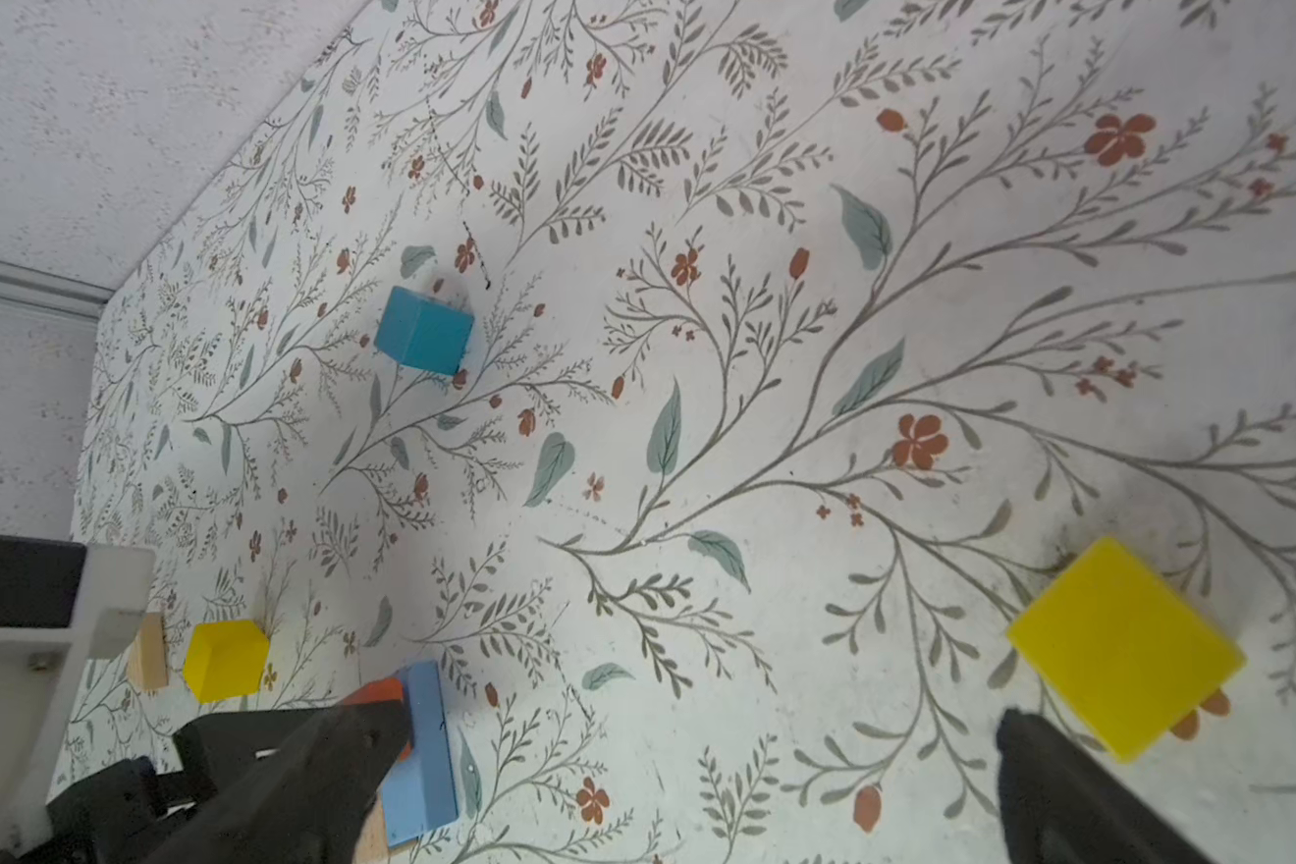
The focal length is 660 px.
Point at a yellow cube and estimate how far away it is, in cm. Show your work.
Pixel: (1117, 644)
Edges: (1065, 700), (1177, 595)
Apparent span = sqrt((1177 - 1065)**2 + (700 - 595)**2) = 154 px
Actual span ~ 2.9 cm
Distance = focal length * actual span / apparent span = 660 * 2.9 / 154 = 12.4 cm
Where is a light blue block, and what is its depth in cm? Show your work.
Pixel: (424, 329)
Edges: (381, 319), (465, 349)
Apparent span = sqrt((465 - 381)**2 + (349 - 319)**2) = 89 px
Actual span ~ 4.0 cm
Distance = focal length * actual span / apparent span = 660 * 4.0 / 89 = 29.7 cm
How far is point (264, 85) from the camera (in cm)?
56.3
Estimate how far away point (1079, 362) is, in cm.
16.8
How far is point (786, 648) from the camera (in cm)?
20.0
